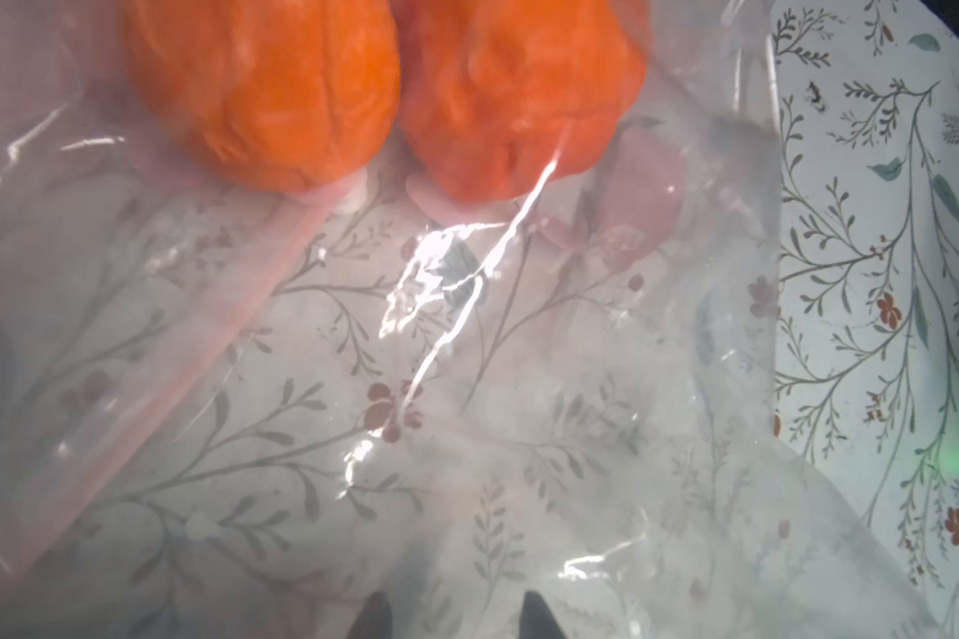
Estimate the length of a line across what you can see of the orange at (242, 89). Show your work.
Real span ≈ 5.6 cm
Edge pixels: (138, 89), (399, 89)
Apparent span = 399 - 138 = 261 px
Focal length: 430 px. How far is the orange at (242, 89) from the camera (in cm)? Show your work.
Distance from the camera = focal length · real span / apparent span = 430 · 5.6 / 261 = 9.2 cm
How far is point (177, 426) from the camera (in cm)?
11.4
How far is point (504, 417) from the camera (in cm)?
14.0
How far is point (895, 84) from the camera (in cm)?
24.2
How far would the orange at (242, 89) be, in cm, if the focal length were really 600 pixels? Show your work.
Distance from the camera = focal length · real span / apparent span = 600 · 5.6 / 261 = 12.9 cm
